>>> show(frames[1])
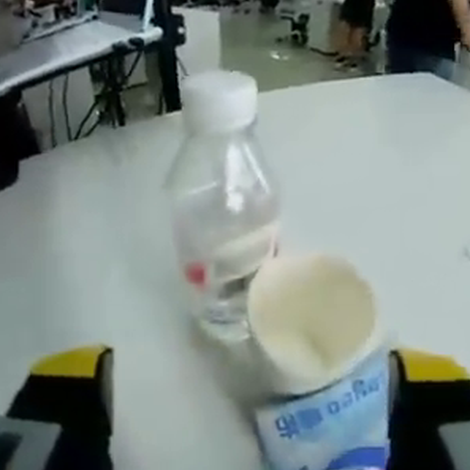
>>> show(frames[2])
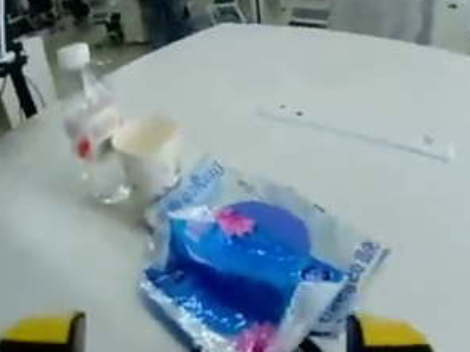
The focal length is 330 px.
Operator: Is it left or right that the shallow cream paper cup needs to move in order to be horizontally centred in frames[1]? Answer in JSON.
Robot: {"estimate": "left"}
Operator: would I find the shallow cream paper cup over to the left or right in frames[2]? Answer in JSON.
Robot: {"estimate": "left"}
